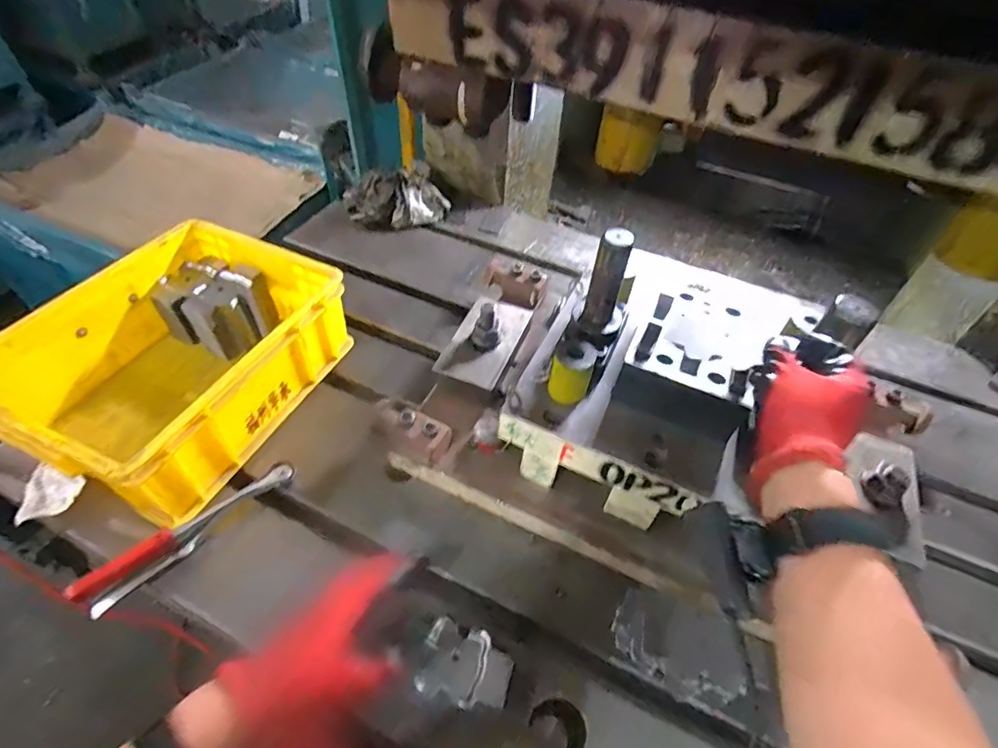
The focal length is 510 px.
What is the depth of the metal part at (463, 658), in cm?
45.9
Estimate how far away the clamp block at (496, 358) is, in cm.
63.5
